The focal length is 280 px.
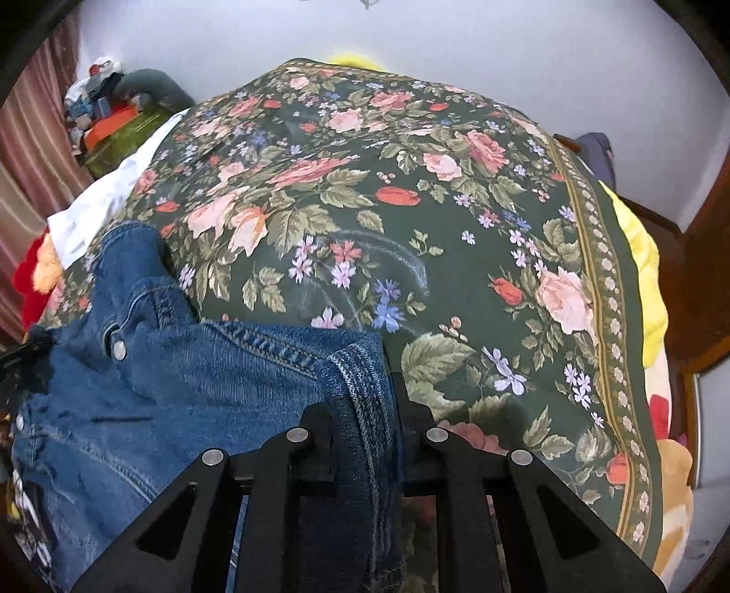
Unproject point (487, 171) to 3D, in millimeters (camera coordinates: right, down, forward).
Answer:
(107, -122, 213)

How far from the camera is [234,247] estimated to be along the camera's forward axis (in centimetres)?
15.7

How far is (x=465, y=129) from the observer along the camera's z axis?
0.772 ft

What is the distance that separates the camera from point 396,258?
14.4cm

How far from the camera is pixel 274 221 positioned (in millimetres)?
156

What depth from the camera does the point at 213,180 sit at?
319 mm

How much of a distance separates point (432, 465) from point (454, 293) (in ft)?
0.301

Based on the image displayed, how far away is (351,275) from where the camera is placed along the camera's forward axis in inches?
5.53

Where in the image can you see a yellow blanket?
(643,256)

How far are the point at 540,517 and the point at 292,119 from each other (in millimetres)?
484

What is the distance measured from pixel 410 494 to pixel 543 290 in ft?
0.495

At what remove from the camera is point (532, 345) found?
13.1cm

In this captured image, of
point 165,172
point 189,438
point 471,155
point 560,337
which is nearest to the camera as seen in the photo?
point 189,438

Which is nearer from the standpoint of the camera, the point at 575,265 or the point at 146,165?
the point at 575,265

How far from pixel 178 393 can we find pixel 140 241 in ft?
0.426

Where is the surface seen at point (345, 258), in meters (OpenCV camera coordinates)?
(-0.012, -0.026, 0.144)

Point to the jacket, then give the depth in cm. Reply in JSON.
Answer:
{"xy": [182, 378], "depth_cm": 11.3}

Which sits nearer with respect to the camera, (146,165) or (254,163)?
(254,163)

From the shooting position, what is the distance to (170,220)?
0.212 metres
